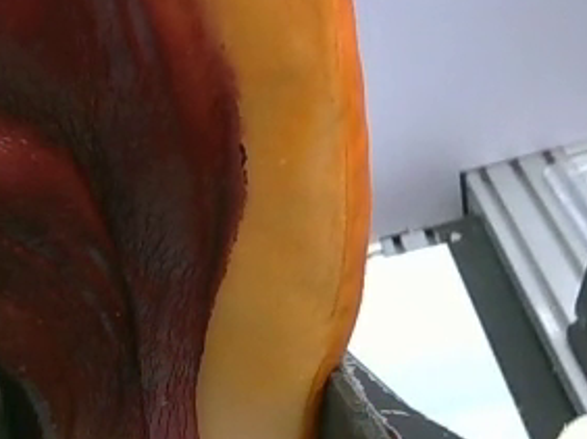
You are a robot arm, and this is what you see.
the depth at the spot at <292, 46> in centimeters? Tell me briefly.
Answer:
10.0 centimeters.
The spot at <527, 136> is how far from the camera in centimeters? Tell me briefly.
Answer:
78.3 centimeters.
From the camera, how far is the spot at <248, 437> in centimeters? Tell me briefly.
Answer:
12.3 centimeters or so.
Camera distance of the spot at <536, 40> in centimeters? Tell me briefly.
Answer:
It's 72.3 centimeters away.
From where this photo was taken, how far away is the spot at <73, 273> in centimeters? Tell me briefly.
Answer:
11.2 centimeters, roughly.
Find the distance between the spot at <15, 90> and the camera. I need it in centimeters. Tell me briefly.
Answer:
10.3 centimeters from the camera.
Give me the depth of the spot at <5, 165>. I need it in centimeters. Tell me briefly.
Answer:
The spot at <5, 165> sits about 10.5 centimeters away.
